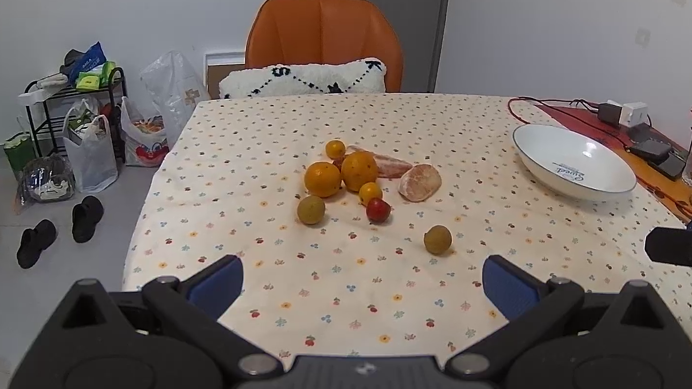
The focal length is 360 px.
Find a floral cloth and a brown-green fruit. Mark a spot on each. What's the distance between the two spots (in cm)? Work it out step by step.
Floral cloth: at (346, 285), depth ≈ 28.4 cm
Brown-green fruit: at (438, 239), depth ≈ 32.1 cm
Offset across the image ≈ 8.7 cm
Depth offset = 32.1 - 28.4 = 3.7 cm
Straight-line distance = √(offset across the image² + depth offset²) = √(8.7² + 3.7²) = 9.5 cm
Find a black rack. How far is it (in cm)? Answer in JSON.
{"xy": [107, 89], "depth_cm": 150.2}
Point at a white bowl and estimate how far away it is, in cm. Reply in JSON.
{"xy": [576, 166], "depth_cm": 50.6}
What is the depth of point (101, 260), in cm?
112.2
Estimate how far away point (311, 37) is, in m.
1.037
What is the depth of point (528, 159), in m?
0.441
